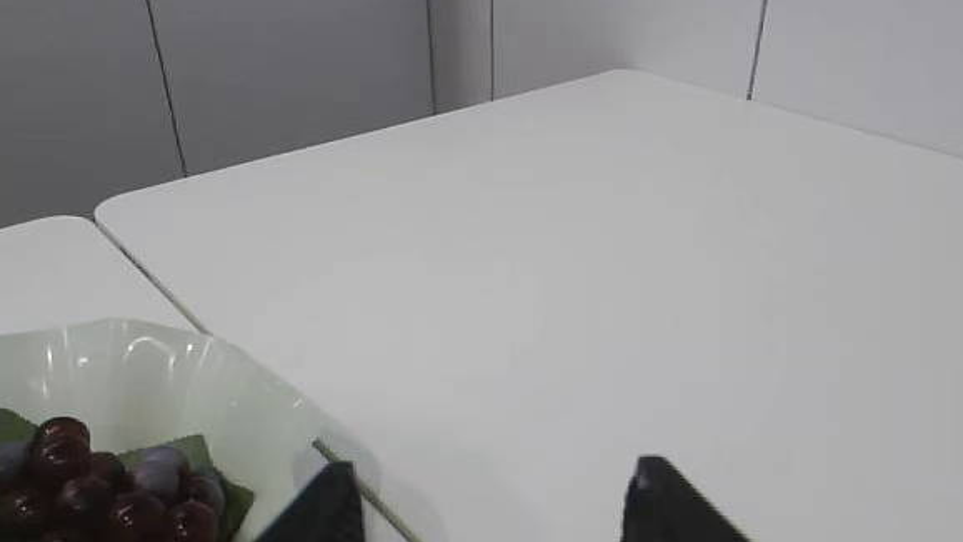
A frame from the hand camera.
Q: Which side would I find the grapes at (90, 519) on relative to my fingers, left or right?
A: To line up with the grapes at (90, 519), the gripper must shift left.
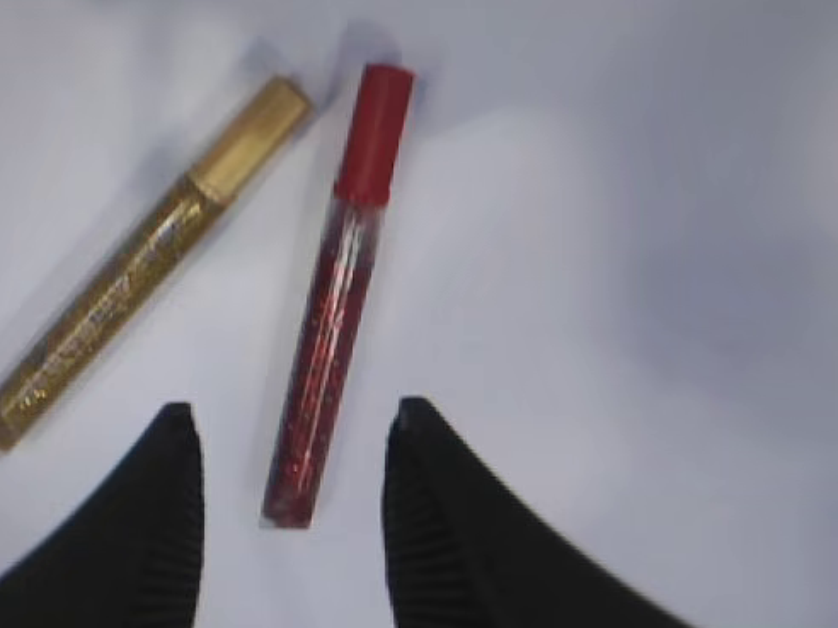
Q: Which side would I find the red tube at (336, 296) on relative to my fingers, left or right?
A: To line up with the red tube at (336, 296), the gripper must shift right.
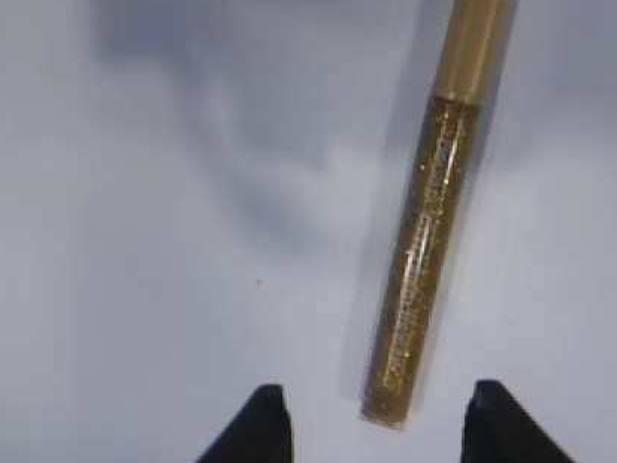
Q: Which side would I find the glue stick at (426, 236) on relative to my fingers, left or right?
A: To line up with the glue stick at (426, 236), the gripper must shift right.
